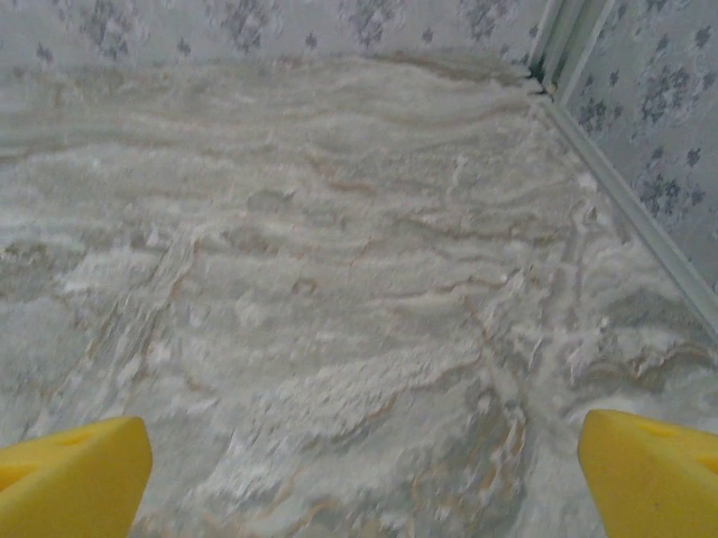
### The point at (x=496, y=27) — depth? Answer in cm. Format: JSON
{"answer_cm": 44.0}

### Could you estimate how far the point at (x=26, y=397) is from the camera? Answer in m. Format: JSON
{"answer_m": 0.215}

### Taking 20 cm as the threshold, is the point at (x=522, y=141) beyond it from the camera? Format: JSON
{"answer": true}

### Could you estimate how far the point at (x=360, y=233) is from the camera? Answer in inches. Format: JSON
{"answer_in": 11.5}

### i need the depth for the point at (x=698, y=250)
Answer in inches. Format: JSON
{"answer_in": 13.5}

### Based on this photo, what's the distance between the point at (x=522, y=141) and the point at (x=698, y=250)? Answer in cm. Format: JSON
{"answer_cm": 16.2}

